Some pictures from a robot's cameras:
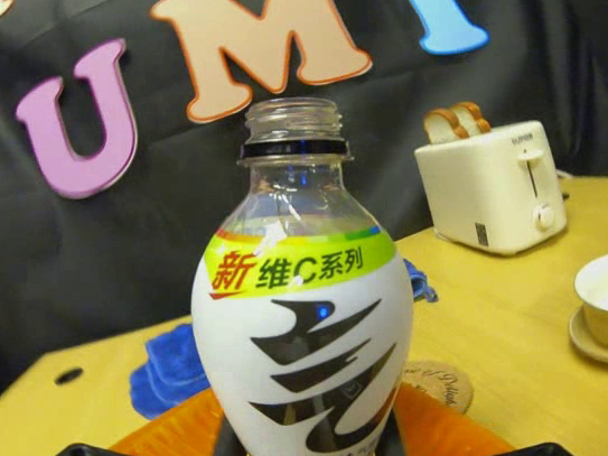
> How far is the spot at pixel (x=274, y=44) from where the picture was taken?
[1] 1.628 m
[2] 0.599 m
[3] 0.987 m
[2] 0.599 m
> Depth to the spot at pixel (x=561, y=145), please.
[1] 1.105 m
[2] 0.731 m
[2] 0.731 m
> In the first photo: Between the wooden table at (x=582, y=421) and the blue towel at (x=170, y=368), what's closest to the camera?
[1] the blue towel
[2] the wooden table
[2] the wooden table
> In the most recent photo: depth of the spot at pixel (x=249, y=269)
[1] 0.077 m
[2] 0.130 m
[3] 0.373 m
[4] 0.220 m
[1] 0.077 m
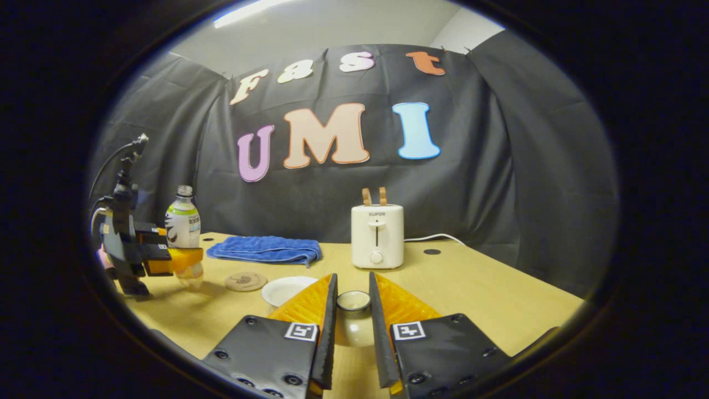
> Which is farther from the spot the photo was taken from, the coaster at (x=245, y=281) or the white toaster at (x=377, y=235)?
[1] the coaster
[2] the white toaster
[2] the white toaster
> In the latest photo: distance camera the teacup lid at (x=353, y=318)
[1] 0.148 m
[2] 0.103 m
[2] 0.103 m
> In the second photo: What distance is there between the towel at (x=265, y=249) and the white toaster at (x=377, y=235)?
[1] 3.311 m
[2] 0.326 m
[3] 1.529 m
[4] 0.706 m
[2] 0.326 m
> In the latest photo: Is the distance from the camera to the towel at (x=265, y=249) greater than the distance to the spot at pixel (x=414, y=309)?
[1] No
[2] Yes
[2] Yes
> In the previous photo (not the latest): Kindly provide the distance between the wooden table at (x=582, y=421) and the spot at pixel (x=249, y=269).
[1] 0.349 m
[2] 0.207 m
[2] 0.207 m
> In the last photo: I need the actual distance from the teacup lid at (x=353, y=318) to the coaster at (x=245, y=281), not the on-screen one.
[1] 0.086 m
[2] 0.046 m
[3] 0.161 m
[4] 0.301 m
[4] 0.301 m
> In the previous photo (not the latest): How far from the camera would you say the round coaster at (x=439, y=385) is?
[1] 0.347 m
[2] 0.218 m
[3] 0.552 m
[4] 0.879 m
[2] 0.218 m
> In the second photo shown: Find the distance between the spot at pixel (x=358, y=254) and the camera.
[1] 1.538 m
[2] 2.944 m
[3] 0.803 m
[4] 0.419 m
[4] 0.419 m
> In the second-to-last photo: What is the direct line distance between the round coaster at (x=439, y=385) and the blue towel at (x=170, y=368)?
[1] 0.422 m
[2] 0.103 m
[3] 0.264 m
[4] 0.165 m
[3] 0.264 m
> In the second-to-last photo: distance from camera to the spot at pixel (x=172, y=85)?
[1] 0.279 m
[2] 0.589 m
[2] 0.589 m
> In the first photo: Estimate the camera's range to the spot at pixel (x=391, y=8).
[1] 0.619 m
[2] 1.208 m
[1] 0.619 m
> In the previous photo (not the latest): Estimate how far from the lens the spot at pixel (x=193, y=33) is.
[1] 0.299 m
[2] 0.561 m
[2] 0.561 m
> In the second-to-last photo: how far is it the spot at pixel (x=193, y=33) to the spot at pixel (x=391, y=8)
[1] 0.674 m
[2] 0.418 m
[2] 0.418 m
